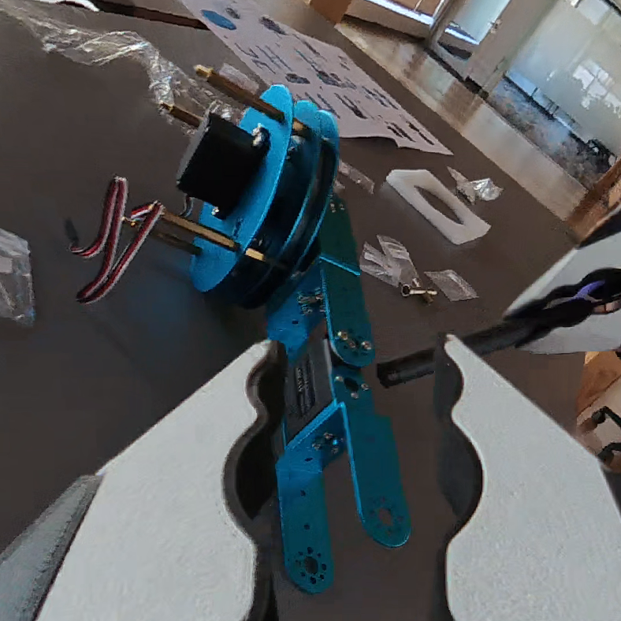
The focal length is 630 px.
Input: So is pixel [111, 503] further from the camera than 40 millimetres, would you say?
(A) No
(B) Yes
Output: (B) Yes
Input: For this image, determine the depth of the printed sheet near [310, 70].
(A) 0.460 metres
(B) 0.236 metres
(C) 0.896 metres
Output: (C) 0.896 metres
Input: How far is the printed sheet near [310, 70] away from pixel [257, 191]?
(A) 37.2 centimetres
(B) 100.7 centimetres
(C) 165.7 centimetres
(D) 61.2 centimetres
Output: (D) 61.2 centimetres
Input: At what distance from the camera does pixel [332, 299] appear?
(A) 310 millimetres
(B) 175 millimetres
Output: (A) 310 millimetres
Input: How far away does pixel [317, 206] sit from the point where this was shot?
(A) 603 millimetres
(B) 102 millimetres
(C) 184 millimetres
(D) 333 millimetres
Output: (D) 333 millimetres
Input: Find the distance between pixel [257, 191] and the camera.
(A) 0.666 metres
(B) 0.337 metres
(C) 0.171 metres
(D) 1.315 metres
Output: (B) 0.337 metres
